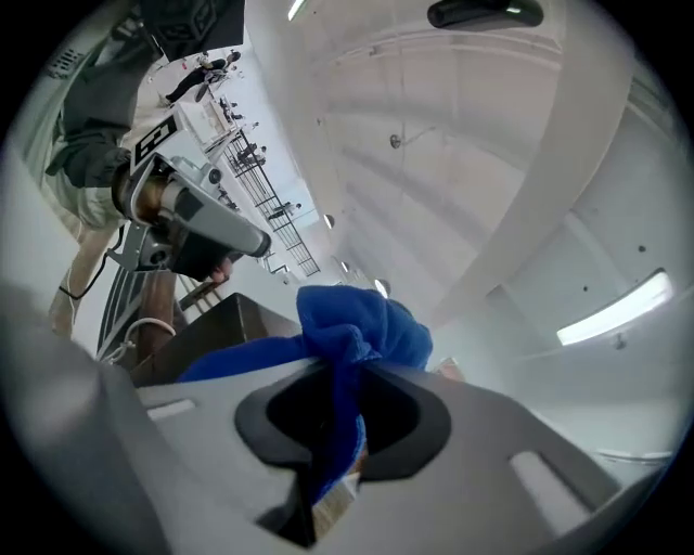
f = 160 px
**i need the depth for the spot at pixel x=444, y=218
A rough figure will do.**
approximately 2.61 m

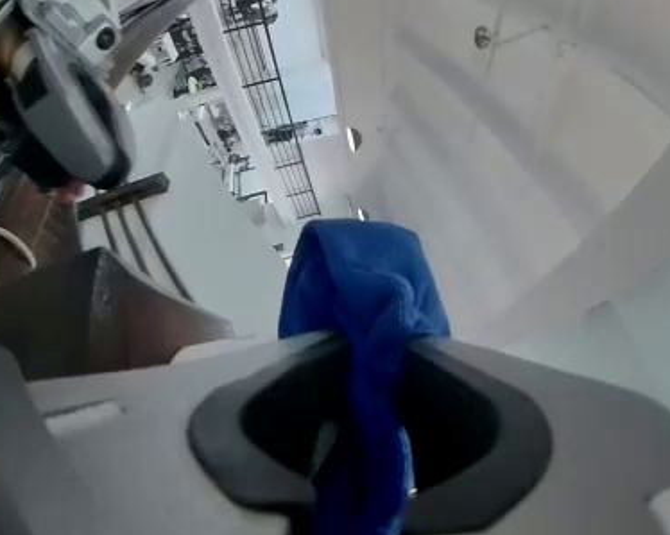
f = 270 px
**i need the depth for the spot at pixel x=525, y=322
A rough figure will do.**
approximately 1.18 m

